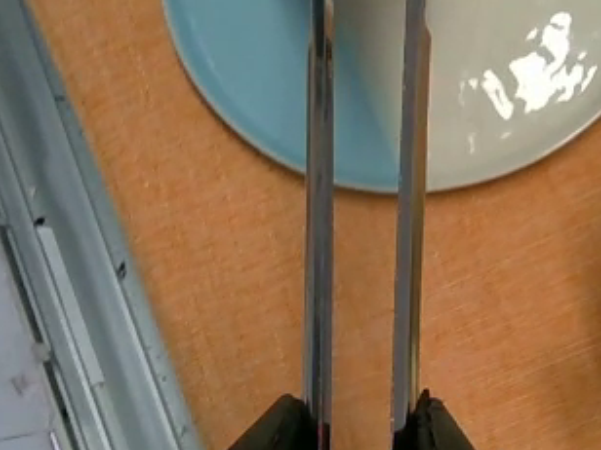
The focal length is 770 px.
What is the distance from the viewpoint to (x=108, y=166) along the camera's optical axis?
33.3 centimetres

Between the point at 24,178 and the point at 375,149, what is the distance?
0.166 meters

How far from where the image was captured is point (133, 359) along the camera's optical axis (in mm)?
342

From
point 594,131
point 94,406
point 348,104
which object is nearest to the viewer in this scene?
point 594,131

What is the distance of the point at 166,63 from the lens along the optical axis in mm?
340

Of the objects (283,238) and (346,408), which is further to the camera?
(283,238)

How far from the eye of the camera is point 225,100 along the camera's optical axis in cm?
32.2

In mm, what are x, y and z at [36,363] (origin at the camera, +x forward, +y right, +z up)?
(339, -113, -60)

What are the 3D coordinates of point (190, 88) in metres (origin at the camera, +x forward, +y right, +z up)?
(0.337, -0.045, 0.056)

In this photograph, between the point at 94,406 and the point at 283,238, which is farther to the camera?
the point at 94,406

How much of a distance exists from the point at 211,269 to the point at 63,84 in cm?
10.3

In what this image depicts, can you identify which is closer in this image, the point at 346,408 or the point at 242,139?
the point at 346,408

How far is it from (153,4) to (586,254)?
0.208m

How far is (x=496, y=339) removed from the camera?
0.287 m

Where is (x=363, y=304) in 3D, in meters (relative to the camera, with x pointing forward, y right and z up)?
(0.302, 0.025, -0.032)

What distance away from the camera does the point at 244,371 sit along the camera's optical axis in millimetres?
305

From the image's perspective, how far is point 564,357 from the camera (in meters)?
0.279

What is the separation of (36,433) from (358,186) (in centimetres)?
17.4

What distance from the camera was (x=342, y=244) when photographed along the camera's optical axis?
0.308 meters

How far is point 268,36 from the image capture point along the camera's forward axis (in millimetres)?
326

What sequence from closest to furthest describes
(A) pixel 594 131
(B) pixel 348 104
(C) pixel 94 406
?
1. (A) pixel 594 131
2. (B) pixel 348 104
3. (C) pixel 94 406

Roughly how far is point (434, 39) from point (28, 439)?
0.238 m

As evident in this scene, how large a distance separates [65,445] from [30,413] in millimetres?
20
